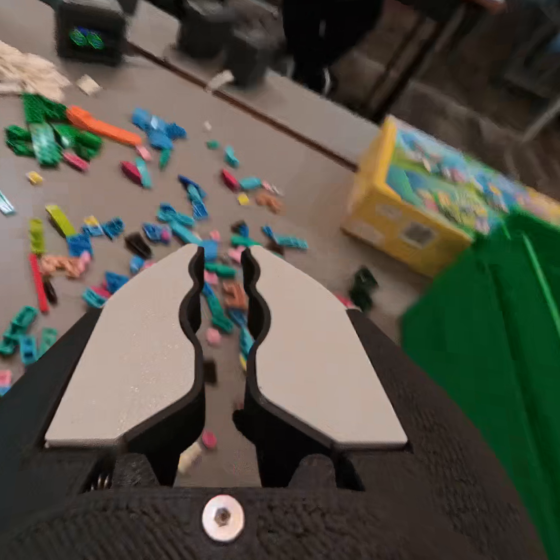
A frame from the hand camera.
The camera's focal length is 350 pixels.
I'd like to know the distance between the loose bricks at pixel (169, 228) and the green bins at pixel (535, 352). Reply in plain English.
Straight line: 25 cm.
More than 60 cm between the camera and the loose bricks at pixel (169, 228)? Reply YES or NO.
NO
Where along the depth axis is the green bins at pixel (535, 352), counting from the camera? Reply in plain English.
20 cm.
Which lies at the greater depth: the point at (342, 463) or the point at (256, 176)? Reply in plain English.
The point at (256, 176) is further.
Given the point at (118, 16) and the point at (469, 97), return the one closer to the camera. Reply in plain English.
The point at (118, 16) is nearer.
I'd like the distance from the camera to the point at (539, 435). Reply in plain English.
Roughly 18 cm.
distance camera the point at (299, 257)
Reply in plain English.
Approximately 35 cm.
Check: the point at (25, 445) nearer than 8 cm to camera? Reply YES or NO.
YES
